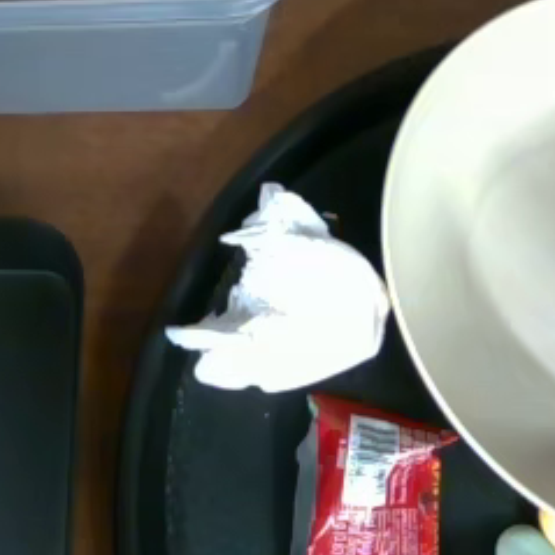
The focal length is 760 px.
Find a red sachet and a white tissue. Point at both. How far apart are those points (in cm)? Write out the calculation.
Red sachet: pixel (365, 530), depth ≈ 25.9 cm
White tissue: pixel (298, 326), depth ≈ 25.8 cm
Offset across the image ≈ 7.5 cm
Depth offset = 25.9 - 25.8 = 0.1 cm
Total distance = √(offset across the image² + depth offset²) = √(7.5² + 0.1²) = 7.5 cm
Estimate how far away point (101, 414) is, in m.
0.287
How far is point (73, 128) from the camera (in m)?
0.325
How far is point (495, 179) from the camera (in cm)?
31.1
